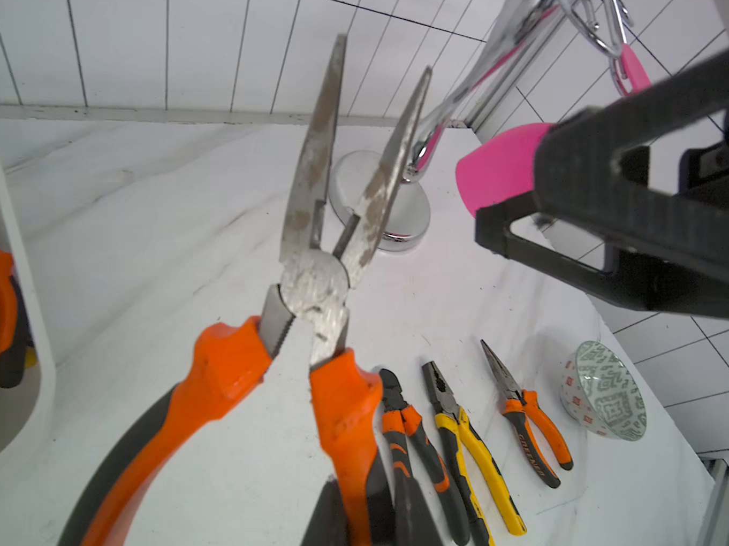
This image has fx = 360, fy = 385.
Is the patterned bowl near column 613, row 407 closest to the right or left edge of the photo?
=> Right.
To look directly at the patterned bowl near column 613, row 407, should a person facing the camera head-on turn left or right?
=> Left.
